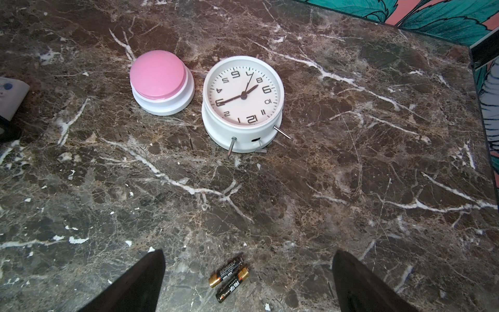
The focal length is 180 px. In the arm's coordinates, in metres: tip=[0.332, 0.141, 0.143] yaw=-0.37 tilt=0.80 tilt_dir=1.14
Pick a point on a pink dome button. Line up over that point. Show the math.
Pink dome button: pixel (159, 80)
Spot straight below the gripper: (239, 242)
Error right in the picture ≈ -0.108 m
Error up in the picture ≈ 0.188 m
Picture right, in the arm's axes = (cos(yaw), sin(yaw)) = (cos(-0.37), sin(-0.37)) = (0.932, -0.362)
Picture up, in the arm's axes = (-sin(yaw), cos(yaw)) = (0.362, 0.932)
Move = error right * picture right + error up * picture up = -0.108 * (0.932, -0.362) + 0.188 * (0.362, 0.932) = (-0.033, 0.214) m
Target = tip + move = (0.332, 0.141) + (-0.033, 0.214) = (0.299, 0.355) m
Length of the move = sqrt((-0.033)^2 + 0.214^2) = 0.217 m
Already lined up (within 0.02 m)? 0.217 >= 0.02, so no
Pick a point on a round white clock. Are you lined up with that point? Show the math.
Round white clock: pixel (243, 99)
Spot straight below the gripper: (239, 242)
Error right in the picture ≈ 0.002 m
Error up in the picture ≈ 0.158 m
Picture right, in the arm's axes = (cos(yaw), sin(yaw)) = (cos(-0.37), sin(-0.37)) = (0.932, -0.362)
Picture up, in the arm's axes = (-sin(yaw), cos(yaw)) = (0.362, 0.932)
Move = error right * picture right + error up * picture up = 0.002 * (0.932, -0.362) + 0.158 * (0.362, 0.932) = (0.059, 0.147) m
Target = tip + move = (0.332, 0.141) + (0.059, 0.147) = (0.391, 0.288) m
Length of the move = sqrt(0.059^2 + 0.147^2) = 0.158 m
Lined up (within 0.02 m)? 0.158 >= 0.02, so no
